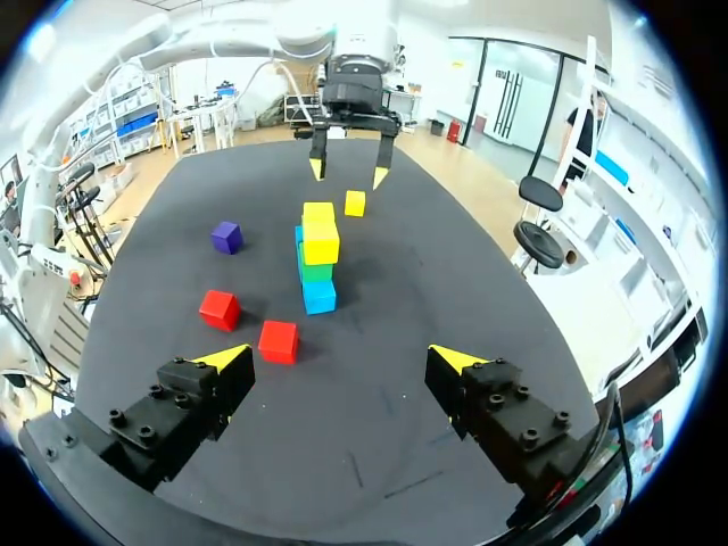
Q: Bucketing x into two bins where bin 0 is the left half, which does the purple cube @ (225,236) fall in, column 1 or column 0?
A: column 0
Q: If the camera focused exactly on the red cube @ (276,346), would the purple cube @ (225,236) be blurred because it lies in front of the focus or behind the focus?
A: behind the focus
